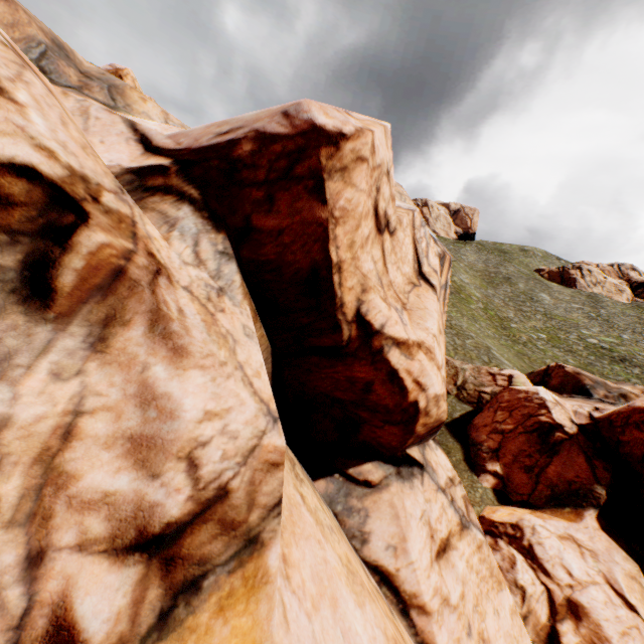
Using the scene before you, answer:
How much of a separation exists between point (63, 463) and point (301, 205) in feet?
16.8

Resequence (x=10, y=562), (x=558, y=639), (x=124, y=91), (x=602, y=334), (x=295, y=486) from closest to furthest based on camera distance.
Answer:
(x=10, y=562) → (x=295, y=486) → (x=558, y=639) → (x=124, y=91) → (x=602, y=334)

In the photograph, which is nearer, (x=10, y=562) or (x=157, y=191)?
(x=10, y=562)

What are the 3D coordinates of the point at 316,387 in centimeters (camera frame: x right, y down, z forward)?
(-14, 165, 807)

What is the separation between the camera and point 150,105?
539 inches

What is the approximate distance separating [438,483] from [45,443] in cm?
956

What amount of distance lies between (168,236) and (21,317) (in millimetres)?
2555

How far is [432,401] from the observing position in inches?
334

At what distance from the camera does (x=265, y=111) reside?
242 inches

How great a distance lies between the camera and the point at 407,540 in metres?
7.92

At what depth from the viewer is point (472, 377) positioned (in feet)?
81.0

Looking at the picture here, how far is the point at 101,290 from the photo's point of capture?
372 cm

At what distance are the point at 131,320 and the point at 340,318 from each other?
415cm

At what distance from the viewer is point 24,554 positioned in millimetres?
3062

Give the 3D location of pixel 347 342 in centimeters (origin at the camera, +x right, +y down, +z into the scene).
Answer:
(57, 46, 718)

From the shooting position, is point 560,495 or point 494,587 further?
point 560,495

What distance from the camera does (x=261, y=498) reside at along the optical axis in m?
4.46

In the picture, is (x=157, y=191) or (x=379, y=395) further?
(x=379, y=395)

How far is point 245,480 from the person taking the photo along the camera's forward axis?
175 inches

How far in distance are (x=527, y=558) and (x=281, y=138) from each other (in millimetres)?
15491

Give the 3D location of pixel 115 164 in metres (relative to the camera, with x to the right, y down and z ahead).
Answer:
(-3.82, -2.91, 5.95)

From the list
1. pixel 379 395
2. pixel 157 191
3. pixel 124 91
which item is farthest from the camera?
pixel 124 91

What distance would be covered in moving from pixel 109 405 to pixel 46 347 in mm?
880
